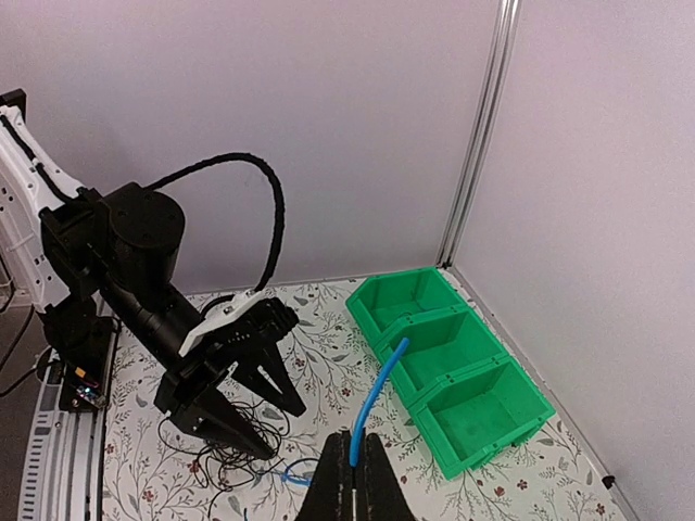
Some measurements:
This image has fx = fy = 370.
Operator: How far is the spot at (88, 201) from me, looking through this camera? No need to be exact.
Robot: The camera is 28 cm from the spot at (88, 201).
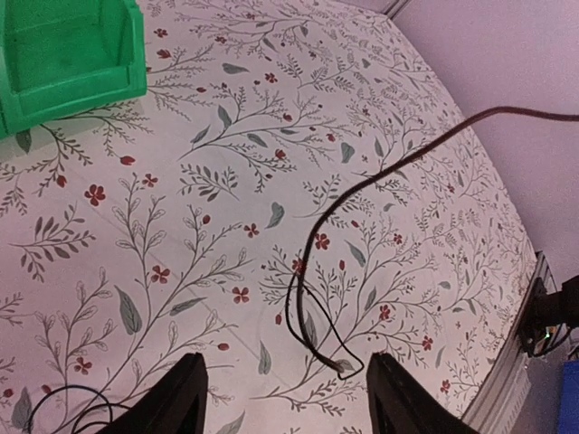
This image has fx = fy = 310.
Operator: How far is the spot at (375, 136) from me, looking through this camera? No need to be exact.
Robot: The camera is 39 cm from the spot at (375, 136).
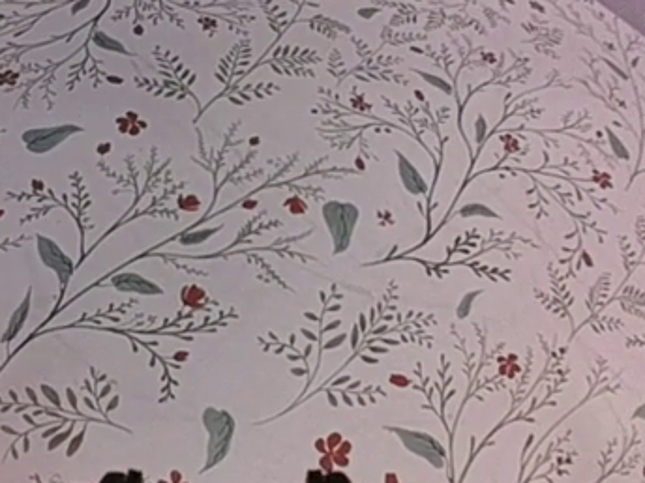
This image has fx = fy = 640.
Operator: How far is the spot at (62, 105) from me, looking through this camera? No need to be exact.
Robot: The camera is 33 cm from the spot at (62, 105).
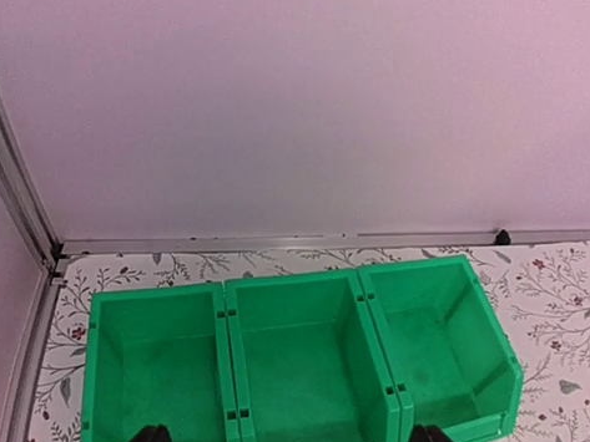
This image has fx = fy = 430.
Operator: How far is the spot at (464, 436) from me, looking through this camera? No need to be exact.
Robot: The camera is 32 cm from the spot at (464, 436).
